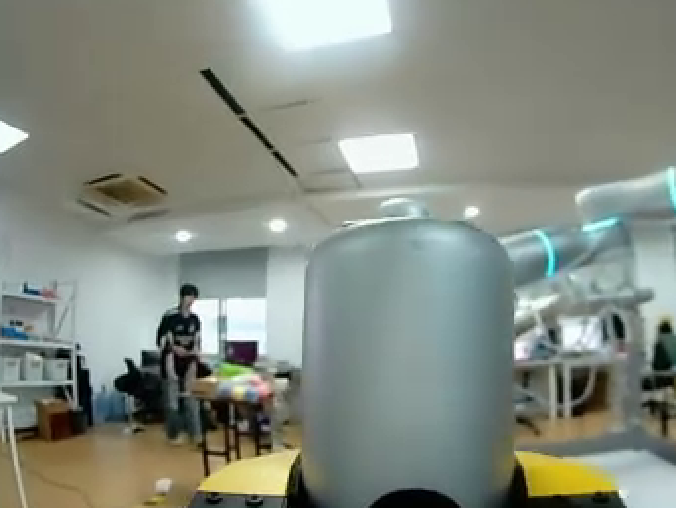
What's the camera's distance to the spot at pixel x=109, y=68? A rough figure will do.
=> Around 217 cm.
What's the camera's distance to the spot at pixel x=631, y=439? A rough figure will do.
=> Around 64 cm.
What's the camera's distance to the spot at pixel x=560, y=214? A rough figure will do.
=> Around 461 cm.
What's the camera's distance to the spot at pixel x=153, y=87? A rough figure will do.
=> Around 245 cm.
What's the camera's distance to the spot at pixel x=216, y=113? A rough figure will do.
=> Around 285 cm.
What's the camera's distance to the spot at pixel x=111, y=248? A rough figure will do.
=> Around 500 cm.
